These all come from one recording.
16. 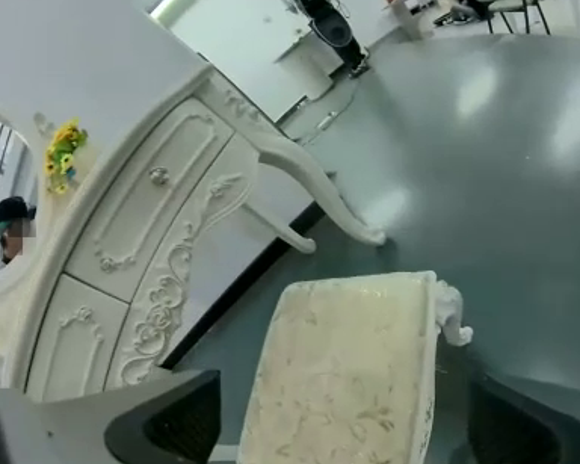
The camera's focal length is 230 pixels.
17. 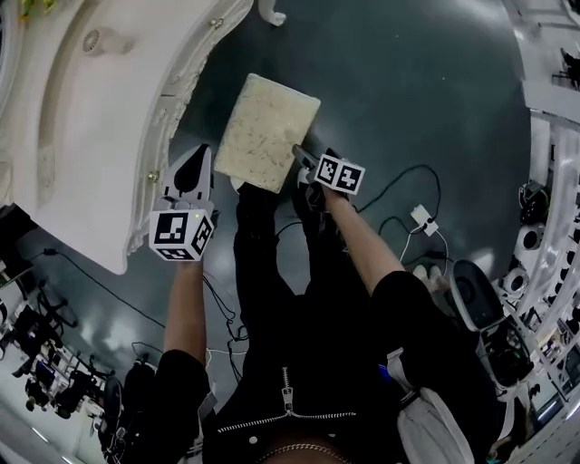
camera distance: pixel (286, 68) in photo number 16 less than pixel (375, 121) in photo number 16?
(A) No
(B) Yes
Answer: A
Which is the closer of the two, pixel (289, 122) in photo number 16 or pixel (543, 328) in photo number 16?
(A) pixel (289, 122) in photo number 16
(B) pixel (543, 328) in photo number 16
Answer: B
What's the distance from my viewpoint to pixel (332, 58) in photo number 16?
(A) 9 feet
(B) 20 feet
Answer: A
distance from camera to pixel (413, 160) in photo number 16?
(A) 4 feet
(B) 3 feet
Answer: B
